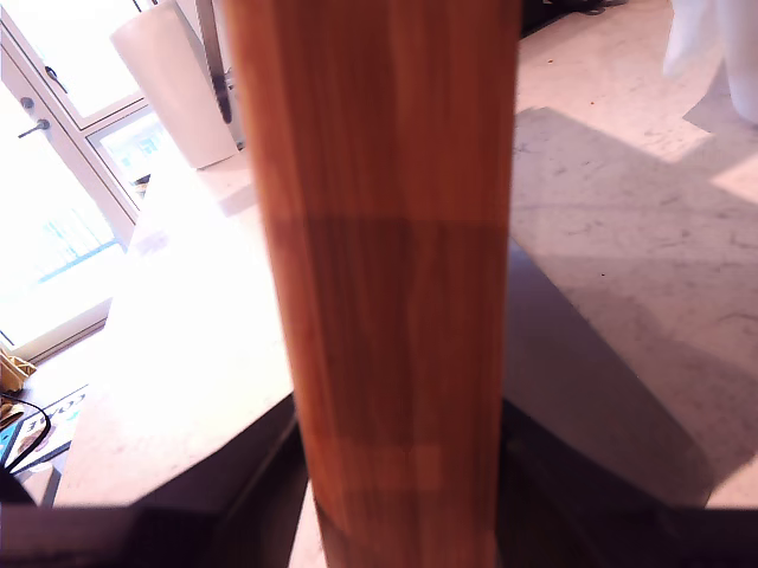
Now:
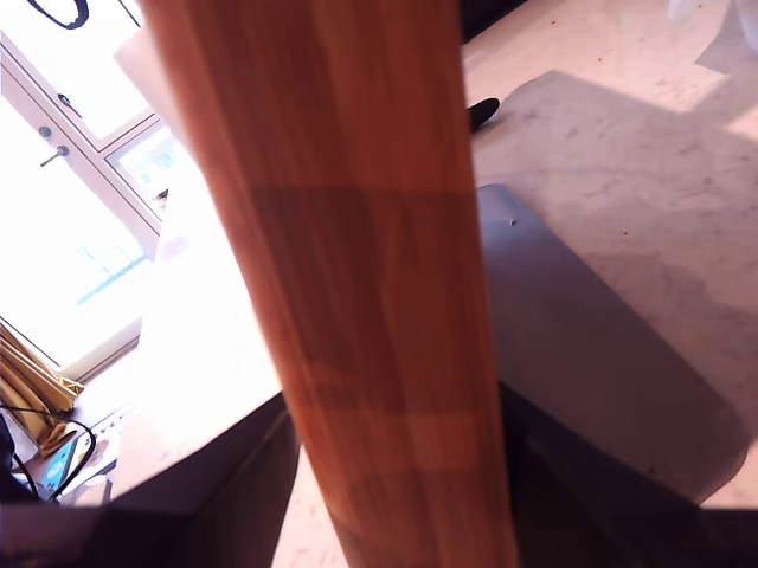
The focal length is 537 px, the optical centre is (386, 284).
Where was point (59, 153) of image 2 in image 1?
[40, 126]
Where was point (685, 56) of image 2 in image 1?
[673, 110]
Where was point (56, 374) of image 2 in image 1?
[8, 352]
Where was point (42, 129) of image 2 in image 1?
[24, 100]
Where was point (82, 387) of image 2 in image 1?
[34, 368]
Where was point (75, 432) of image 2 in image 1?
[21, 414]
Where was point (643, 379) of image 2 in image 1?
[609, 419]
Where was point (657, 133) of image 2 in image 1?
[641, 181]
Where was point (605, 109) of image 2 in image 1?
[593, 152]
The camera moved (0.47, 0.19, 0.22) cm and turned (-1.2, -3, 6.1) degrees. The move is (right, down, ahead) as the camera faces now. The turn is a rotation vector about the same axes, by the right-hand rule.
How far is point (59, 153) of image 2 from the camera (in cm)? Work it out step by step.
Same point in image 1: (40, 126)
Lens distortion: small
Corrected for the turn = (40, 126) rotated by (1.2, 3, -6.1) degrees = (62, 154)
Parallax in x = 62 - 59 = 3 px, too small to triangulate
Depth by eye: about 233.0 cm
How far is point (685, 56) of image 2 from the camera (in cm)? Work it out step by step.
Same point in image 1: (673, 110)
Lens distortion: small
Corrected for the turn = (673, 110) rotated by (1.2, 3, -6.1) degrees = (691, 60)
Parallax in x = 691 - 685 = 6 px, too small to triangulate
Depth by eye: about 34.5 cm
